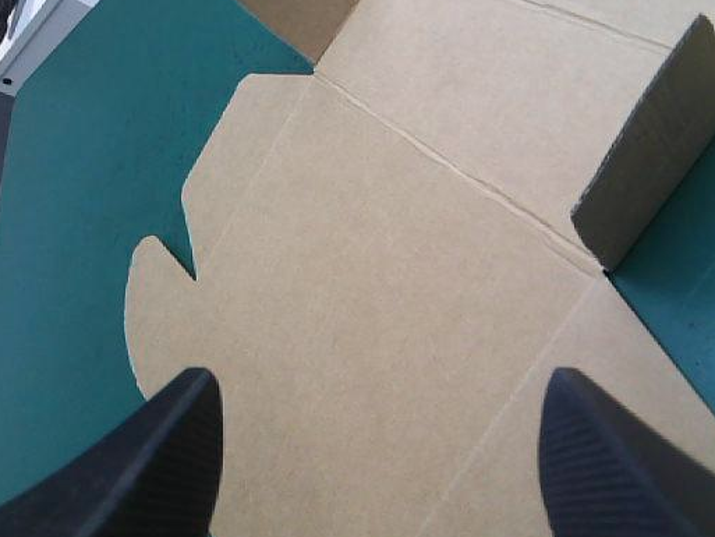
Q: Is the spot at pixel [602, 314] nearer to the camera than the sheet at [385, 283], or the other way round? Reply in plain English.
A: I'd say the spot at pixel [602, 314].
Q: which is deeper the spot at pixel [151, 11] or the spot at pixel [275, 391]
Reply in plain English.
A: The more distant is the spot at pixel [151, 11].
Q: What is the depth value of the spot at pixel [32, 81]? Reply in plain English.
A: About 0.937 m.
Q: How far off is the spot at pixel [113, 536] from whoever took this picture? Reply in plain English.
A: The depth is 0.078 m.
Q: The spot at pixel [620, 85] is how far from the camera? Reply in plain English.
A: 0.326 m.
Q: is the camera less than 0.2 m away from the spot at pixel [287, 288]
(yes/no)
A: no
